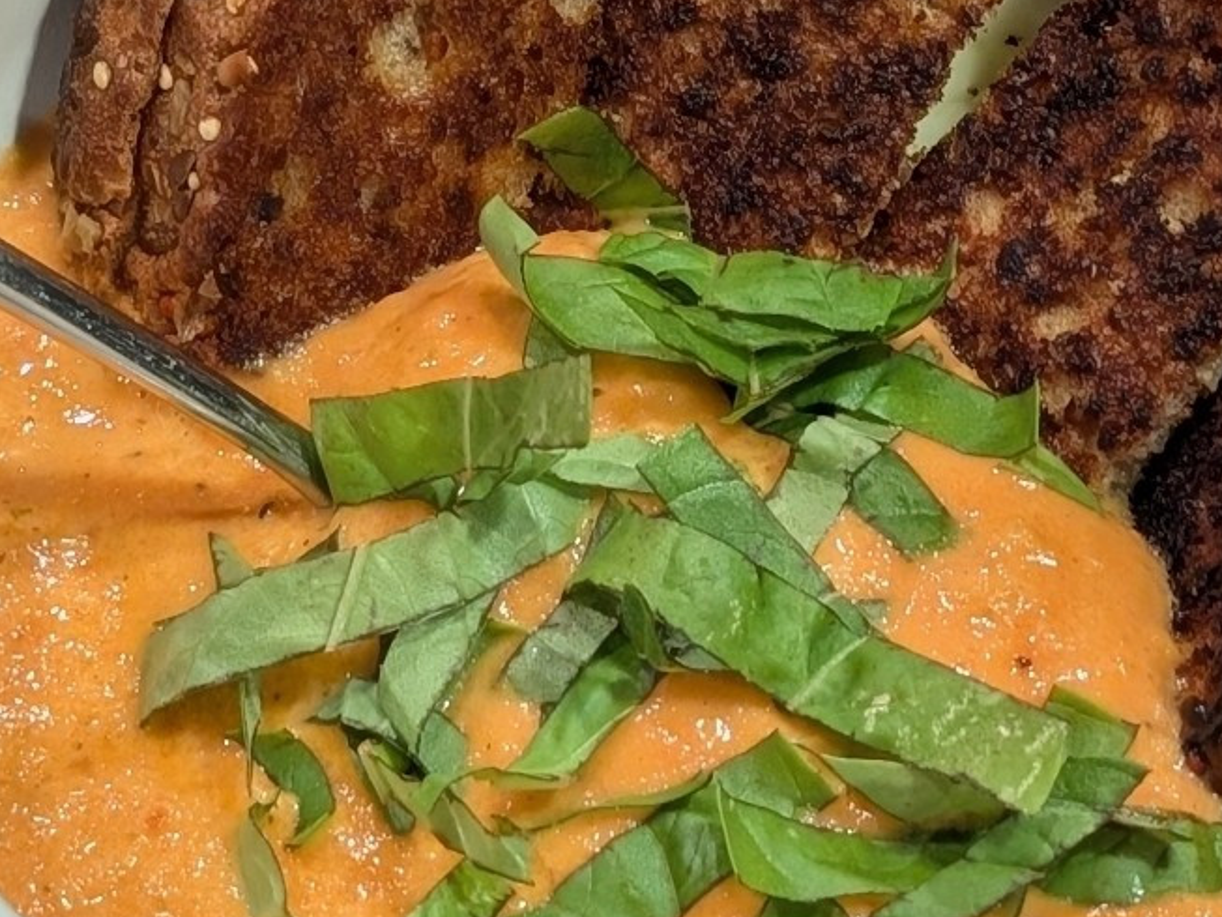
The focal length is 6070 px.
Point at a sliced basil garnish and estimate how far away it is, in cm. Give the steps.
Pixel: (358, 590)
Edges: (141, 672), (582, 504)
Size in pixels = √((582 − 141)² + (672 − 504)²) = 472 px
Actual size ≈ 3.6 cm
Depth = focal length × actual size ÷ size in pixels = 6070 × 3.6 ÷ 472 = 46.3 cm
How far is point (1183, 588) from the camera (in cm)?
48.1
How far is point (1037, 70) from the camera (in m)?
0.50
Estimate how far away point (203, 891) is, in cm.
44.9
